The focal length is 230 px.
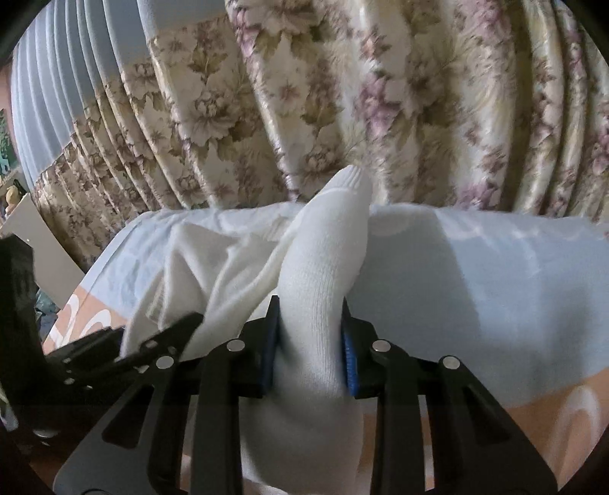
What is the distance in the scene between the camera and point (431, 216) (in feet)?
0.845

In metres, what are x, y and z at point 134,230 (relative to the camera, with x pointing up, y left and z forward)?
(0.029, 0.363, 0.406)

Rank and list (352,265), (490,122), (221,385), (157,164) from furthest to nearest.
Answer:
(157,164) > (490,122) > (352,265) > (221,385)

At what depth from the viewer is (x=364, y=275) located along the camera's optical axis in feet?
0.725

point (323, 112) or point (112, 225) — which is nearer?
point (323, 112)

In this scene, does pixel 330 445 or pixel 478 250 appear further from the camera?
pixel 478 250

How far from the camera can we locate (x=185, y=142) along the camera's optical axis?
0.457 metres

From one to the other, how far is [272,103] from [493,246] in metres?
0.440

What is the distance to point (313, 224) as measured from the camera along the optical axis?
0.534 feet

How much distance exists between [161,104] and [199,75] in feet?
0.609

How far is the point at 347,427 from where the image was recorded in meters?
0.081

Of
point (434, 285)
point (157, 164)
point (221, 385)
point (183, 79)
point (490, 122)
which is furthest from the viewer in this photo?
point (157, 164)

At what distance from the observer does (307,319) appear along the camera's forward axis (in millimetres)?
108

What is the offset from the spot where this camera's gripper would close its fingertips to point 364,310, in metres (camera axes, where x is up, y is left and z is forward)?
(-0.021, -0.050, 0.064)

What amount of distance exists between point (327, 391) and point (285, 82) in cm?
48.3

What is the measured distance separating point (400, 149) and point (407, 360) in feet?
1.235

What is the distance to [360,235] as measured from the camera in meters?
0.155

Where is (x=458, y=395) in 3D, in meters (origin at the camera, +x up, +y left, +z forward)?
(-0.047, -0.048, 0.050)

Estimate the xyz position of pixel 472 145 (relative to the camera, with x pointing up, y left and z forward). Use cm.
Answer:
(18.3, -31.2, 32.7)

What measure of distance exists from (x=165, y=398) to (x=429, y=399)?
8.8cm

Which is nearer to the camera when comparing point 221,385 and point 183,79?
point 221,385

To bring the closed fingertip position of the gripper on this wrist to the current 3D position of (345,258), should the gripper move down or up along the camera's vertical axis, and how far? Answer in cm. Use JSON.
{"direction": "up", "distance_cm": 2.8}

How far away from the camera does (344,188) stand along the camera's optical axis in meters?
0.198

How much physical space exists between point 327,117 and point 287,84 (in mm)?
120

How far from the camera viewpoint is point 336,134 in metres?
0.494

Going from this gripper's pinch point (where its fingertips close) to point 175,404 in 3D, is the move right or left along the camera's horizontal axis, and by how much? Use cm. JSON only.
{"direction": "left", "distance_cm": 4.4}

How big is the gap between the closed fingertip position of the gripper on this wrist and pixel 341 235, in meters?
0.051
